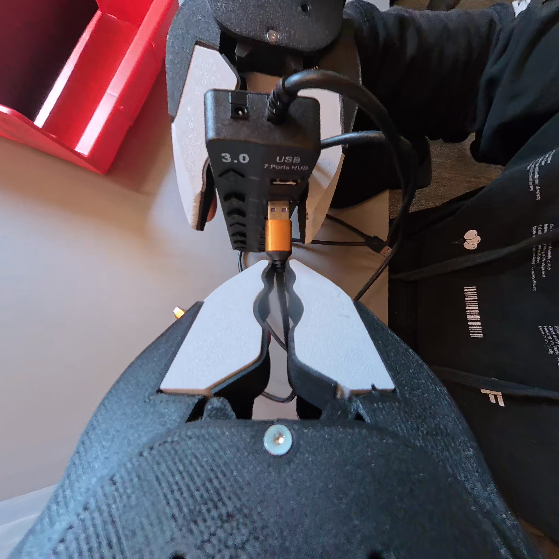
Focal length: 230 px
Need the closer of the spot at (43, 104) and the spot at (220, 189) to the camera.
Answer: the spot at (220, 189)
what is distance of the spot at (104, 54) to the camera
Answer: around 27.5 cm
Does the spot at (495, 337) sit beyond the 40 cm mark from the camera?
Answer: no
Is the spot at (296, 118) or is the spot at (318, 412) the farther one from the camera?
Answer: the spot at (318, 412)
